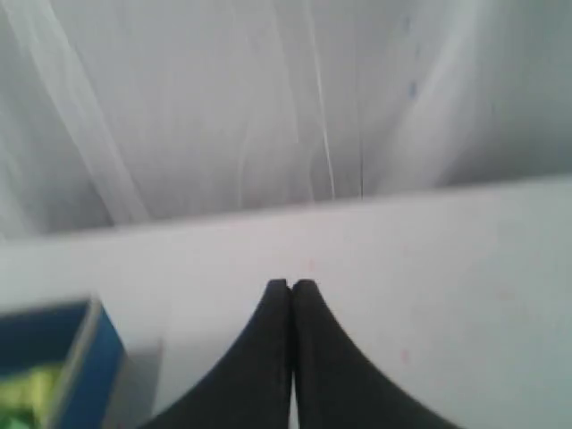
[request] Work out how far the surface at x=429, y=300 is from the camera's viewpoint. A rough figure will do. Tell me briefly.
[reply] Approximately 0.46 m.
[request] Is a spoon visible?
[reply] No.
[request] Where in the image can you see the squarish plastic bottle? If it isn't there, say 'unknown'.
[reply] unknown
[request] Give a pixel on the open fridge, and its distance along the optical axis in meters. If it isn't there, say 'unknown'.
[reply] unknown
